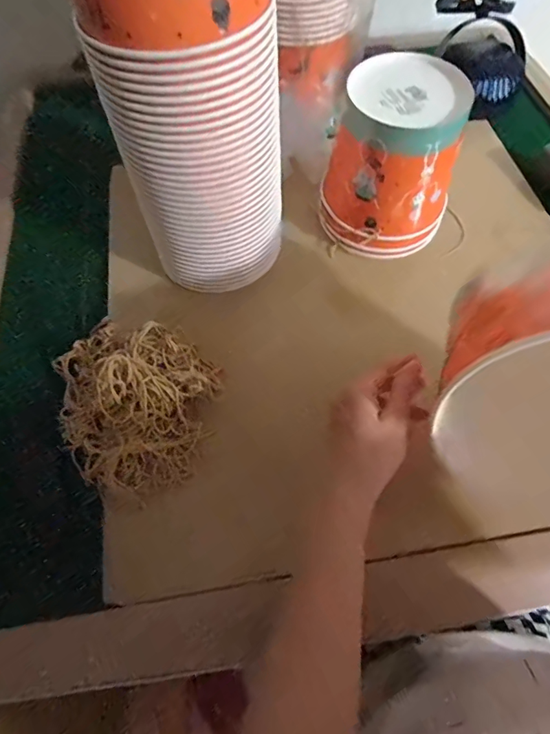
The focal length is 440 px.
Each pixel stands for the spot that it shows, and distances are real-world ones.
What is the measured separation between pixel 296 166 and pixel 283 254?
148mm

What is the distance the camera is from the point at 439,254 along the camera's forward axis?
1.880 ft

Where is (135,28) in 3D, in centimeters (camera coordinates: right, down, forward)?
(-9.6, -23.3, 30.0)

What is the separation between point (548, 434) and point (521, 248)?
0.881ft

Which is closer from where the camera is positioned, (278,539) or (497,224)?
(278,539)

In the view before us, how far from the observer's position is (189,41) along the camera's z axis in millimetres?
305

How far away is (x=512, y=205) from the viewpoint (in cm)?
60.7

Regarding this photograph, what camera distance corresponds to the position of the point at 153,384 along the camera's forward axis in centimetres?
43.5

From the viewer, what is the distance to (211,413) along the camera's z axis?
45.7cm

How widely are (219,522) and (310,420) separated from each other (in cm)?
15.3

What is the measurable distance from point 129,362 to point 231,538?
200 millimetres

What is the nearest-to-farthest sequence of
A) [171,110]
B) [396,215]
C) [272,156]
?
1. [171,110]
2. [272,156]
3. [396,215]

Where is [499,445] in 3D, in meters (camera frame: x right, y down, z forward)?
(0.229, 0.080, 0.446)

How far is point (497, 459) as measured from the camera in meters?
0.443

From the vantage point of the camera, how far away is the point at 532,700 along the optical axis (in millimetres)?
324

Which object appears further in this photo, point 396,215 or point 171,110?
point 396,215

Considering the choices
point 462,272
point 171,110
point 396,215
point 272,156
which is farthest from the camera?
point 462,272

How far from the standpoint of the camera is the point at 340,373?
529 millimetres

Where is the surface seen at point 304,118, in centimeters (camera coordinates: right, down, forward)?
(4.3, -36.2, 63.7)

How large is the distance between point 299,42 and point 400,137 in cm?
25.4

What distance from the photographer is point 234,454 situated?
0.456 m

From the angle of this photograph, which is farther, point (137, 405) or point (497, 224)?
point (497, 224)

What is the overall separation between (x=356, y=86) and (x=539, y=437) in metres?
0.410
